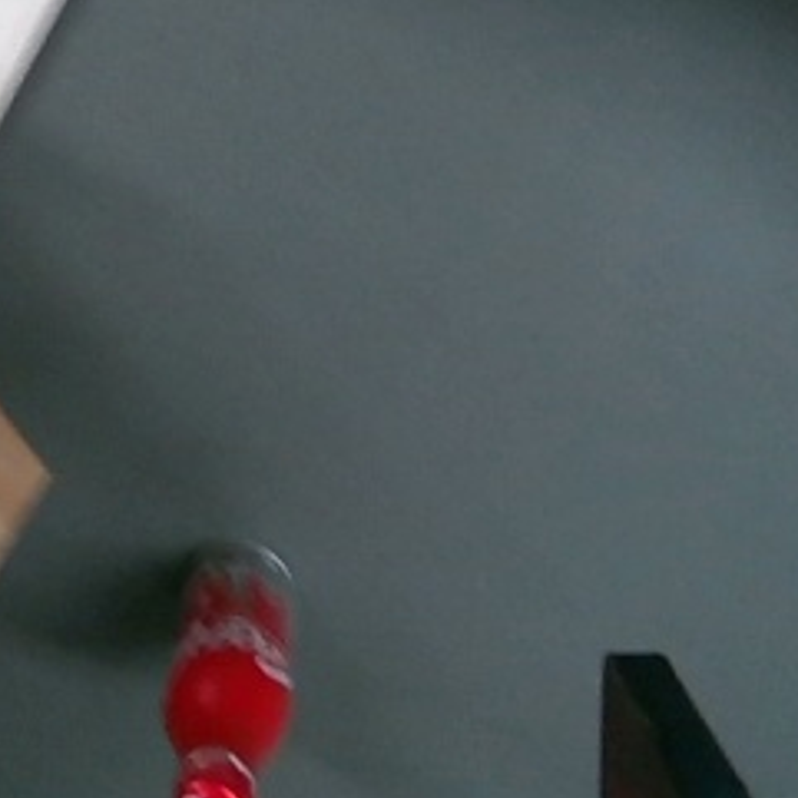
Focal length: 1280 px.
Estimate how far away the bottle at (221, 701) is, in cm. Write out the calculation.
Real size ≈ 5.2 cm
Edge pixels: (163, 701), (293, 701)
Size in the image = 293 - 163 = 130 px
Distance = focal length · real size / size in the image = 1280 · 5.2 / 130 = 51.2 cm
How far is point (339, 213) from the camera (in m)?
0.596
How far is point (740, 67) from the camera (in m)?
0.586
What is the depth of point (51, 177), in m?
0.591
